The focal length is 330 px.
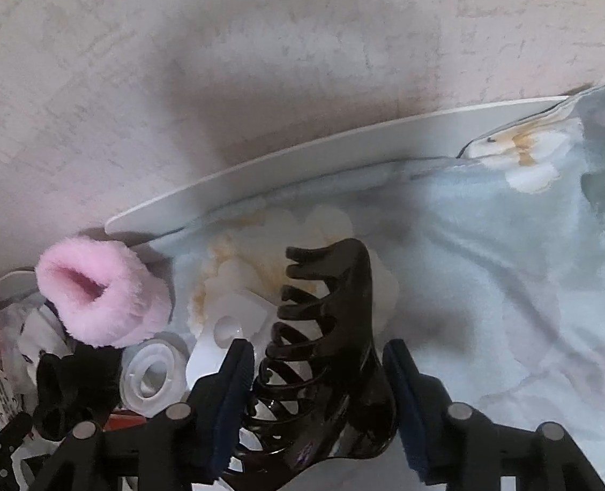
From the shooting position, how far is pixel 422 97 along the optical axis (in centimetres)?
14.1

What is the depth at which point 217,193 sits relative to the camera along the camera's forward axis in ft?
0.586

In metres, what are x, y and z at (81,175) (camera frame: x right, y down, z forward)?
(-0.110, -0.036, 0.135)

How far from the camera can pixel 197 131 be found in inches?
5.40

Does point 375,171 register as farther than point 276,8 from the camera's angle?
Yes

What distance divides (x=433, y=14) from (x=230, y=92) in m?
0.086

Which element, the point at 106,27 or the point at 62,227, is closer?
the point at 106,27

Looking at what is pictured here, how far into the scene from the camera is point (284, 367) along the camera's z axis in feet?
0.333

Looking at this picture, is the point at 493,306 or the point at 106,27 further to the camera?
the point at 493,306

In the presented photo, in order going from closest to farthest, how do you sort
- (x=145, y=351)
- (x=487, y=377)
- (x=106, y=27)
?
(x=106, y=27), (x=487, y=377), (x=145, y=351)

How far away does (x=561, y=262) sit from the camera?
12.4 centimetres

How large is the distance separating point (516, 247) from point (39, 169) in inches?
9.18

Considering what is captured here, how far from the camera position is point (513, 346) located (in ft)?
0.413

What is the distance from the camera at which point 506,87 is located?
133 mm

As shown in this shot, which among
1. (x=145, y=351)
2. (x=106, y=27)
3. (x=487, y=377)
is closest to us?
(x=106, y=27)

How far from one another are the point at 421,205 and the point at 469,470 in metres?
0.126

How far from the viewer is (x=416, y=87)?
135 millimetres

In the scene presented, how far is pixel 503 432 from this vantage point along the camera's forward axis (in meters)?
0.060

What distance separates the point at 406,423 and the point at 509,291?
0.093 m

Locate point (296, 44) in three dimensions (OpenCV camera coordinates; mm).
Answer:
(-3, -74, 106)

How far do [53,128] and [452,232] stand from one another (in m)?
0.186

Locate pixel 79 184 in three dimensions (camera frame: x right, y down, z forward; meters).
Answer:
(-0.115, -0.033, 0.140)

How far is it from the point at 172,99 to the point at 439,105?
125 millimetres
